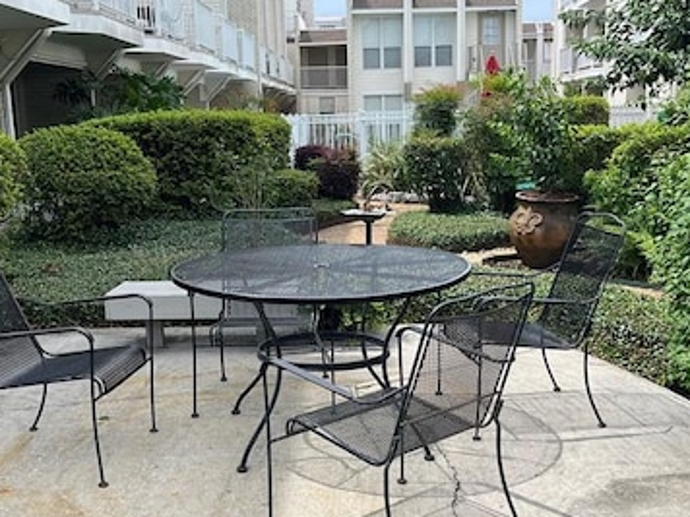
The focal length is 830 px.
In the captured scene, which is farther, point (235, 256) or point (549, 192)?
point (549, 192)

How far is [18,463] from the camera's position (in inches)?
146

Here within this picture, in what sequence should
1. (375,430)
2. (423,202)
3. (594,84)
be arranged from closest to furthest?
(375,430) < (594,84) < (423,202)

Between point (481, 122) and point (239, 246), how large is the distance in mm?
7232

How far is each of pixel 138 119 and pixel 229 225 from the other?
521 centimetres

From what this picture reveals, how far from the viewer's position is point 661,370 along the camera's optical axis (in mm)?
4937

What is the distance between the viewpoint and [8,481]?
352 cm

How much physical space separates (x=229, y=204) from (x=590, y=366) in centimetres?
608

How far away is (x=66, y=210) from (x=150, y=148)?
183 centimetres

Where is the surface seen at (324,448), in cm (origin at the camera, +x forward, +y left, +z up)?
(388, 10, -90)

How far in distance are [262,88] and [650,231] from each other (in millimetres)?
22433

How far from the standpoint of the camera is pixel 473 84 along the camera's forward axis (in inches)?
624

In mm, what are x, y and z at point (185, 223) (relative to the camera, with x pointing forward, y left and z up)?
(9841, 1880, 403)

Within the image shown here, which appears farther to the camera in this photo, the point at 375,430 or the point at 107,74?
the point at 107,74

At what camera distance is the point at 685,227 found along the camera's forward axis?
336 centimetres

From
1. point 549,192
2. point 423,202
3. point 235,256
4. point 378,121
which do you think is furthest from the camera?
point 378,121

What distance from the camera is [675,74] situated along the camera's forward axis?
26.1 feet

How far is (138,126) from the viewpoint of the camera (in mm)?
10038

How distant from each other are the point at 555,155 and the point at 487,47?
29898 millimetres

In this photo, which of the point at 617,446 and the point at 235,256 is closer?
the point at 617,446

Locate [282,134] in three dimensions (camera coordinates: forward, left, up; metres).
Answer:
(12.63, 0.94, 1.85)

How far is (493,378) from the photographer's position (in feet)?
10.00

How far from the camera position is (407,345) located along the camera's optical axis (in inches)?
223
